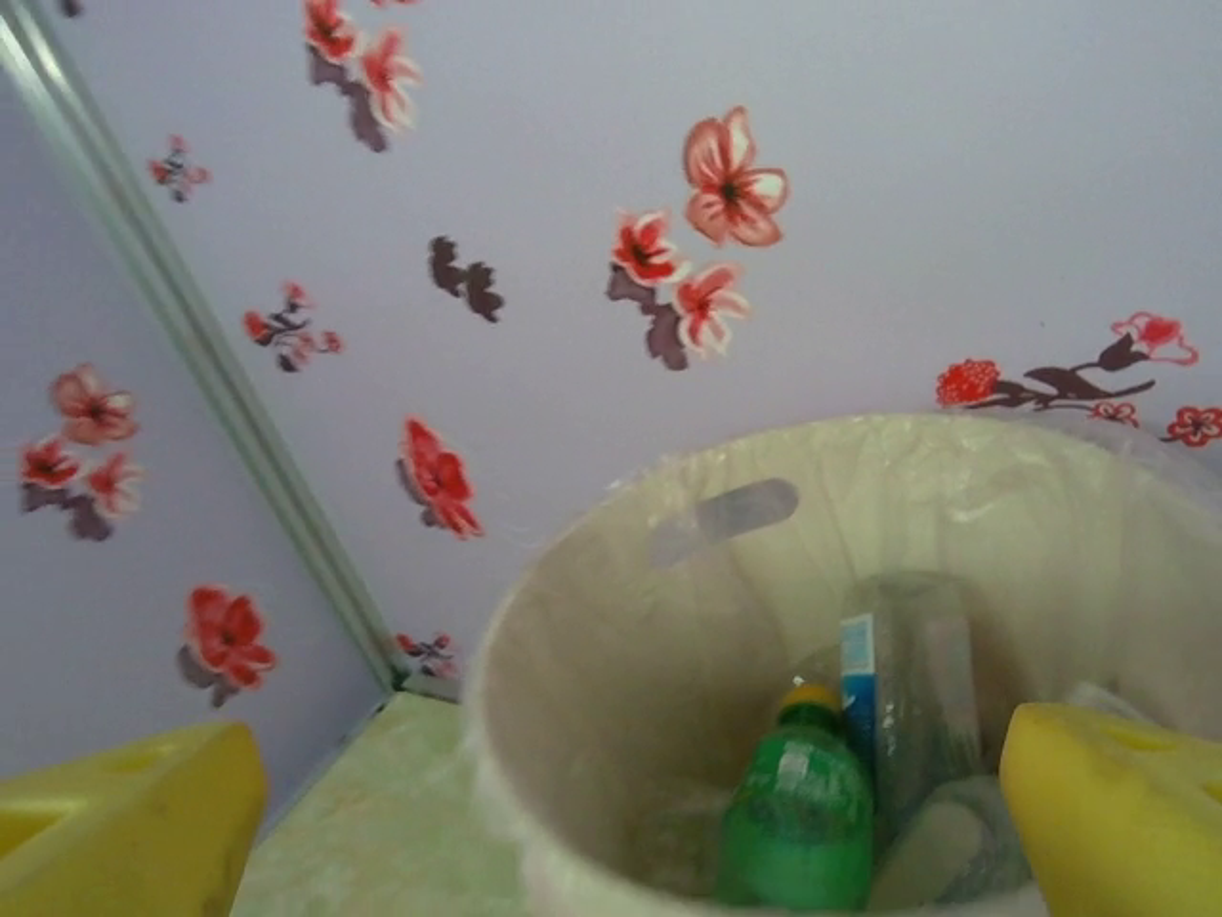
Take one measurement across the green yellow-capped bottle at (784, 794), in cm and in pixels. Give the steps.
Physical span ~ 5.6 cm
Edge pixels: (735, 791), (872, 800)
Span in pixels = sqrt((872 - 735)**2 + (800 - 791)**2) = 137 px
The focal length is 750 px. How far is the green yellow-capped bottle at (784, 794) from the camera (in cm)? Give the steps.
Depth = focal length * physical span / span in pixels = 750 * 5.6 / 137 = 30.7 cm
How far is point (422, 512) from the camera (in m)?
0.667
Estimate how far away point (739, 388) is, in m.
0.443
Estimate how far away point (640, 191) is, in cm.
41.1
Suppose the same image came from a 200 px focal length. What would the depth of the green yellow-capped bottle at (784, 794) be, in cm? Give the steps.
Depth = focal length * physical span / span in pixels = 200 * 5.6 / 137 = 8.2 cm
